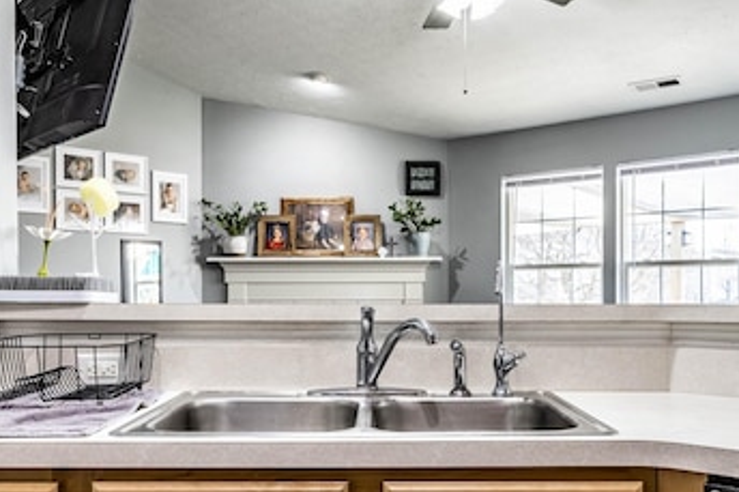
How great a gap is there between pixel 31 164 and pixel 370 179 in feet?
8.92

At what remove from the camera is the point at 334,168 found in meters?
6.09

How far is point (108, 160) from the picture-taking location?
4803 mm

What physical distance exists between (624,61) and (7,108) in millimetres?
4035

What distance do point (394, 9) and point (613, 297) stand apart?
307 cm

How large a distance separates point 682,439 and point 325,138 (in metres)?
5.13

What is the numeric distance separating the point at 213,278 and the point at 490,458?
15.3ft

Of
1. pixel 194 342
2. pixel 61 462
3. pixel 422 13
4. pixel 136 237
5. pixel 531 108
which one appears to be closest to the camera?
pixel 61 462

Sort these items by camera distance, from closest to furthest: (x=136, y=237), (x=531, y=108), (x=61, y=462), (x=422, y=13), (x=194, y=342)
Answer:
(x=61, y=462) < (x=194, y=342) < (x=422, y=13) < (x=136, y=237) < (x=531, y=108)

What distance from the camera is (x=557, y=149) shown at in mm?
6279

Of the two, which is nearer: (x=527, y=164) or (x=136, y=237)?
(x=136, y=237)

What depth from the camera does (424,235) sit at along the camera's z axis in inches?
236

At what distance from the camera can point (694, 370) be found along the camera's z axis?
1.74 meters

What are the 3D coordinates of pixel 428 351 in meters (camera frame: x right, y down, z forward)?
(0.14, 0.25, 1.76)

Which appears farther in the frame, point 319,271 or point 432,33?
point 319,271

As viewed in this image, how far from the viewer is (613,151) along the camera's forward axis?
19.9 feet

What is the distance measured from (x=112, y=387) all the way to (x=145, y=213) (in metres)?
3.67

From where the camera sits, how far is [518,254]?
6348 millimetres

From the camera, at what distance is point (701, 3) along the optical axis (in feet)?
13.3

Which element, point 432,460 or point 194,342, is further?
point 194,342

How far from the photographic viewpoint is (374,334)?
1760 millimetres

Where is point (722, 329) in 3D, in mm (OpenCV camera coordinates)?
(788, 193, 1730)

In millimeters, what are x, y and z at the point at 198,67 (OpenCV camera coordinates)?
(-1177, -1207, 5144)
